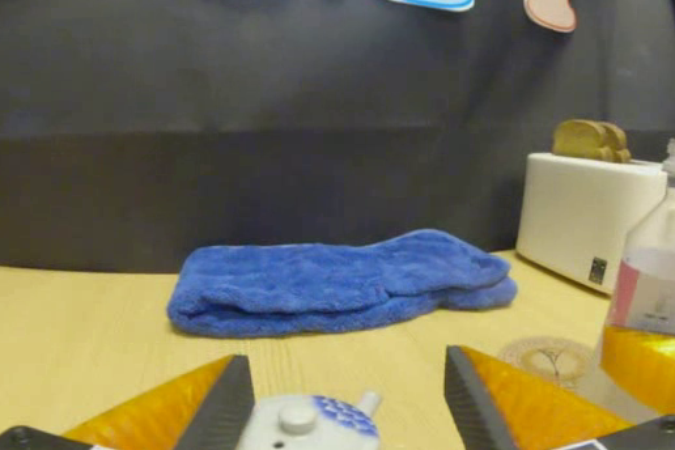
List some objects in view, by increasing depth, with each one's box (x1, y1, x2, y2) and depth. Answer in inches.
round wooden coaster: [497, 336, 594, 389]; 10.9 in
blue towel: [167, 229, 517, 338]; 13.9 in
white toaster: [515, 153, 666, 293]; 18.3 in

